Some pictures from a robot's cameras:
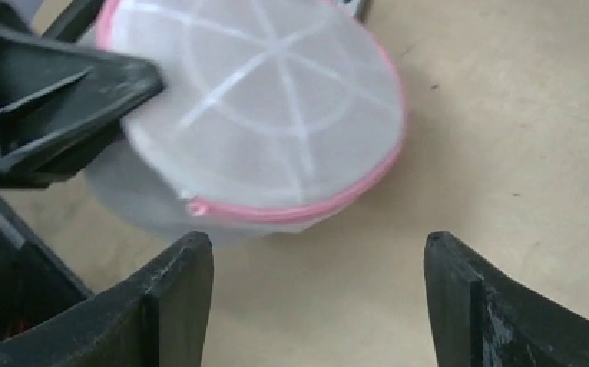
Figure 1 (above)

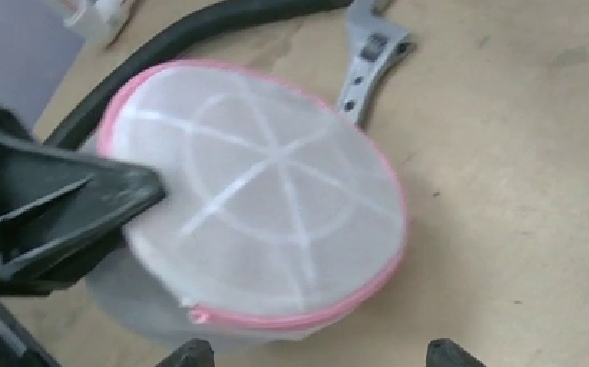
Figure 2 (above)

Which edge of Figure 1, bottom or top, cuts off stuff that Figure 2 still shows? top
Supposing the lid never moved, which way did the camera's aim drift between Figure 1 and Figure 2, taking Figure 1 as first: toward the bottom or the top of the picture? the top
